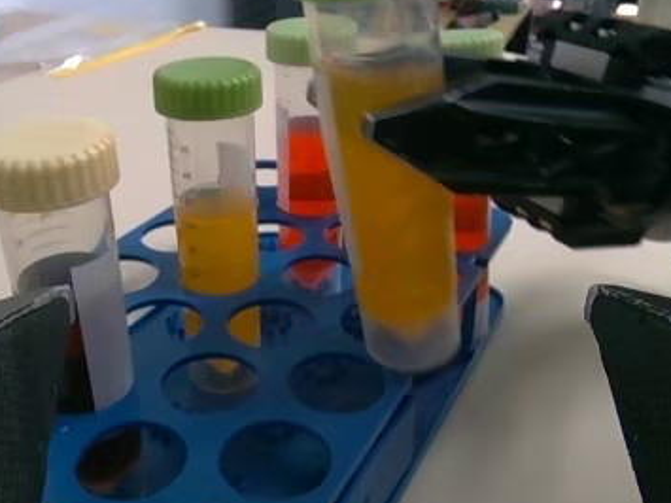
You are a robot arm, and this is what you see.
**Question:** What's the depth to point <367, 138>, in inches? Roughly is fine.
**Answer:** 7 inches

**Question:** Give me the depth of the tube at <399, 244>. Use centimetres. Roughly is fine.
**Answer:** 19 centimetres

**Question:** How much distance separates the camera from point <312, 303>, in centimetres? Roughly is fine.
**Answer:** 25 centimetres

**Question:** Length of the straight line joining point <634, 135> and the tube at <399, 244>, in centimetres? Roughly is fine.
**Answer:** 6 centimetres

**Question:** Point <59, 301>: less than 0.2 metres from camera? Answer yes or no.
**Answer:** yes

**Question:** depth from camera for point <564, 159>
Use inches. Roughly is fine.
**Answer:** 7 inches

